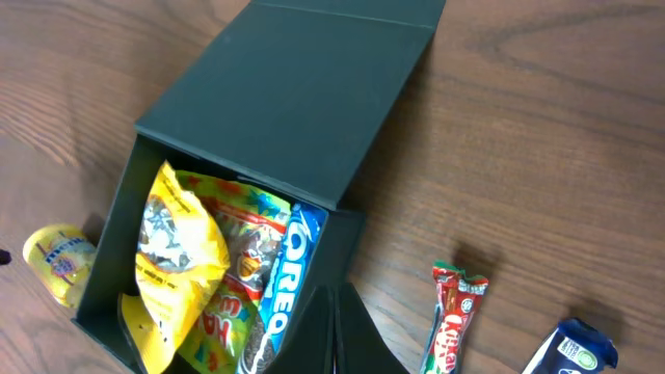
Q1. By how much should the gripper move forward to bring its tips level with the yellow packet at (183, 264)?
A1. 0.163 m

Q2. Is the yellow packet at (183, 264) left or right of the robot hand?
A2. left

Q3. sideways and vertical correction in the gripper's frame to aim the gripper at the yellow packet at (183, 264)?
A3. left by 0.127 m / down by 0.112 m

